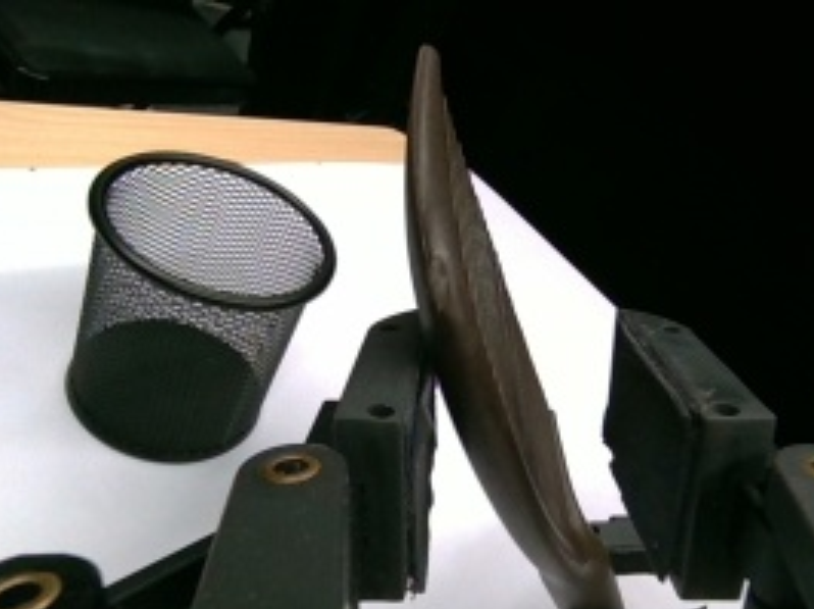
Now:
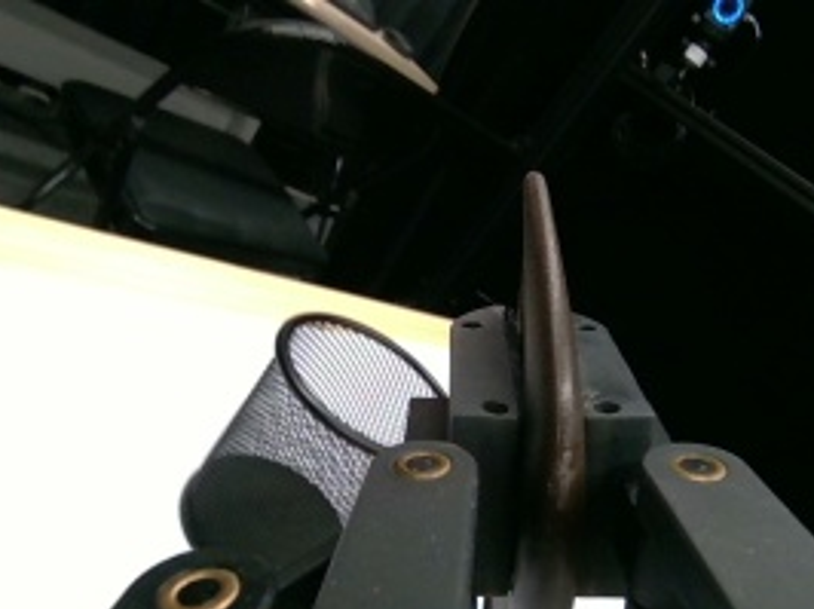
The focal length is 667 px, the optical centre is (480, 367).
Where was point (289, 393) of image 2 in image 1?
[114, 259]
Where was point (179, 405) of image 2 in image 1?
[52, 284]
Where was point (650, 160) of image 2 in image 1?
out of view
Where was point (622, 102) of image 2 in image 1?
out of view
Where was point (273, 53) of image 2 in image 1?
out of view
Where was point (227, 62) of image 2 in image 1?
out of view
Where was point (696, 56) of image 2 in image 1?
out of view
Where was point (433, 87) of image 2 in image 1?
out of view
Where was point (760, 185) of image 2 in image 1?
out of view
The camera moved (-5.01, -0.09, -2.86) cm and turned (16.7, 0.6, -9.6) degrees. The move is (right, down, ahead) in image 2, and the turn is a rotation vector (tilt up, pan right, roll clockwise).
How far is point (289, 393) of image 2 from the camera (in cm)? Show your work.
Same point in image 1: (114, 259)
Lens distortion: small
With the camera's turn undone = (114, 259) rotated by (-16.7, -0.6, 9.6) degrees = (118, 394)
Shift in x = 118 − 289 = -171 px
Pixels from centre = 118 − 480 = -362 px
Depth = (focal length × move right − pixels from centre × move ahead) / shift = (667 × (-5.01) − (-362) × (-2.86)) / (-171) = (-3341.67 − 1035.32) / (-171) = -4376.99 / (-171) = 25.6 cm
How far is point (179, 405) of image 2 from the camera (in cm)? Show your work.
Same point in image 1: (52, 284)
Lens distortion: small
With the camera's turn undone = (52, 284) rotated by (-16.7, -0.6, 9.6) degrees = (50, 408)
Shift in x = 50 − 179 = -129 px
Pixels from centre = 50 − 480 = -430 px
Depth = (focal length × move right − pixels from centre × move ahead) / shift = (667 × (-5.01) − (-430) × (-2.86)) / (-129) = (-3341.67 − 1229.8) / (-129) = -4571.47 / (-129) = 35.4 cm
